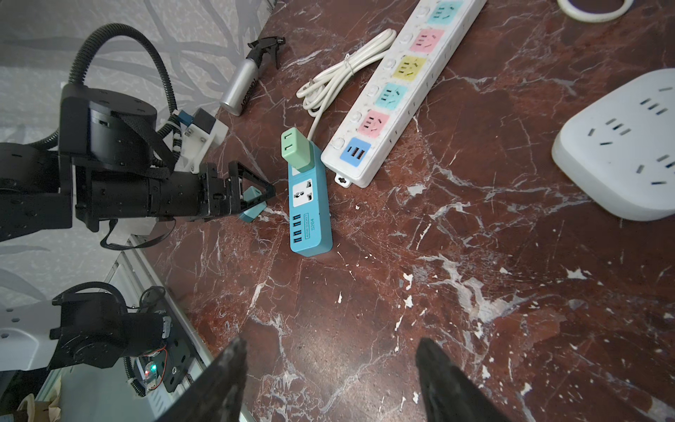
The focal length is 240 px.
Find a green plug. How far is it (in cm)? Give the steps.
Pixel: (296, 145)
Endpoints: (281, 135), (313, 166)
Apparent size = √((313 - 281)² + (166 - 135)²) = 45 px
Physical size ≈ 5.9 cm
Depth = focal length · physical size / apparent size = 240 · 5.9 / 45 = 31.5 cm
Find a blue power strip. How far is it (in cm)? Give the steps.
Pixel: (308, 191)
Endpoints: (289, 201), (327, 197)
Apparent size = √((327 - 289)² + (201 - 197)²) = 38 px
Physical size ≈ 5.6 cm
Depth = focal length · physical size / apparent size = 240 · 5.6 / 38 = 35.4 cm
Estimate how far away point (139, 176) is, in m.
0.27
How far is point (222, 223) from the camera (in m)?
0.46
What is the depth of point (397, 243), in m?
0.29
